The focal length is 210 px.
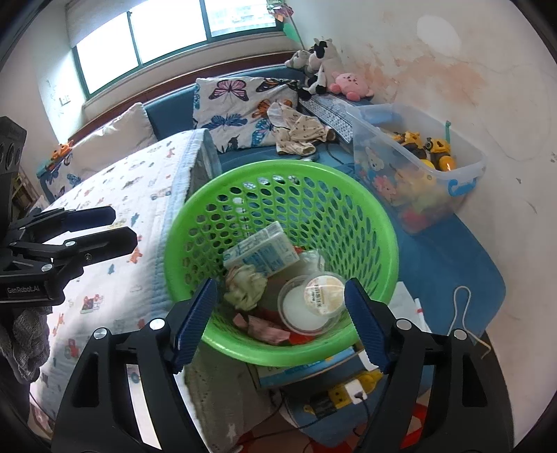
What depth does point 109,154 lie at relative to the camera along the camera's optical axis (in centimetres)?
91.3

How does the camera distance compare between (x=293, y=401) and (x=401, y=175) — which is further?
(x=401, y=175)

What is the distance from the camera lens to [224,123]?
1.03 metres

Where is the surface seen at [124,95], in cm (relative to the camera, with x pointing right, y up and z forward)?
(-141.5, 116.8, 128.6)

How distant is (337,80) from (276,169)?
0.90m

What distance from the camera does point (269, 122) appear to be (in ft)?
3.28

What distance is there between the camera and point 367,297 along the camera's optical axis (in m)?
0.09

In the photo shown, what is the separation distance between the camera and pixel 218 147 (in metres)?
1.03

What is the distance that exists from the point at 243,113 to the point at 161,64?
1.18m

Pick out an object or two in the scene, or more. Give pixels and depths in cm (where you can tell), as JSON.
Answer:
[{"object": "clear lidded cup", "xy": [315, 301]}, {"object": "crumpled tissue", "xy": [245, 288], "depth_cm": 30.5}, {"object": "milk carton", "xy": [261, 253], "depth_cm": 32.5}]

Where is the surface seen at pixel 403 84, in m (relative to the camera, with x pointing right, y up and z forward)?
(0.503, 0.575, 0.630)

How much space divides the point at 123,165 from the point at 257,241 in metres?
0.48

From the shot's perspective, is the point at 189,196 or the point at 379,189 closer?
the point at 189,196

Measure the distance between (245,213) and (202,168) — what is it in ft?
0.64

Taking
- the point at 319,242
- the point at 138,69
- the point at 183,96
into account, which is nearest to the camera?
the point at 319,242

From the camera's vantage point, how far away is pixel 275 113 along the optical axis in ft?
3.23

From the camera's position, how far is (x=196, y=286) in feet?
0.79

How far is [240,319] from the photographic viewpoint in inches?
11.41
